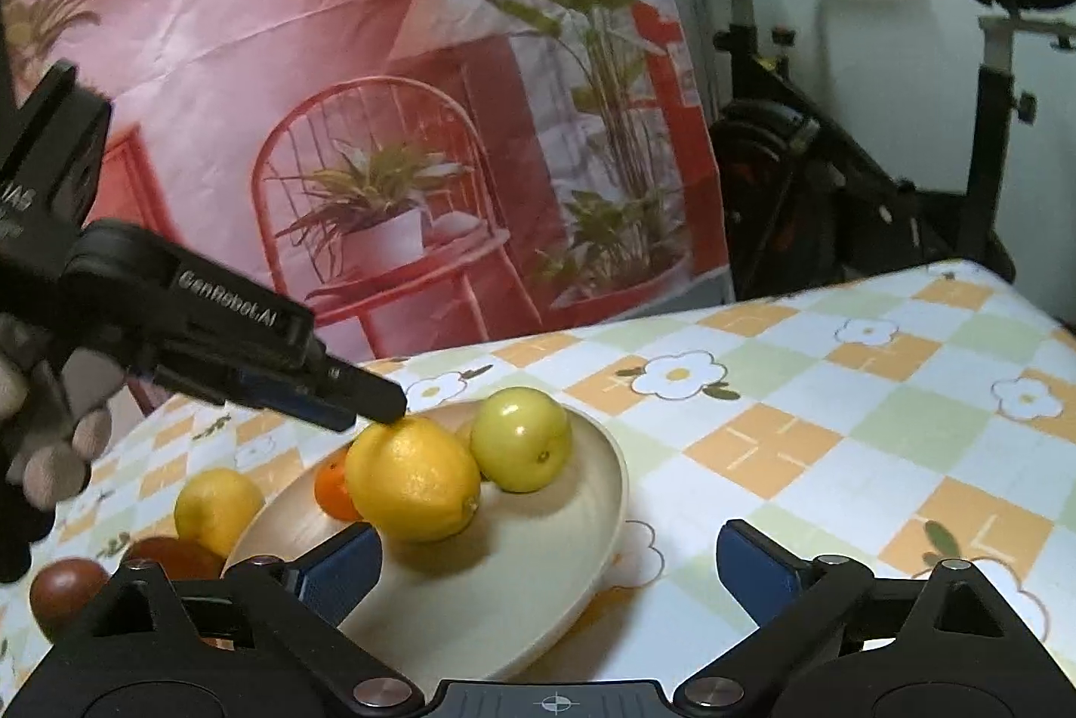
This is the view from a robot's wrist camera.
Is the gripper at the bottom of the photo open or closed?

The gripper is open.

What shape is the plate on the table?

Round and shallow

Give me the depth of the cream bowl seen at (575,546). Write numbers in words.

twenty-two centimetres

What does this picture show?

A gripper's view of a table with a patterned cloth, where fruit sits on and beside a plate while another gripper reaches in from the left.

Say the depth of the yellow lemon seen at (414,479). Write numbers in words.

twenty-two centimetres

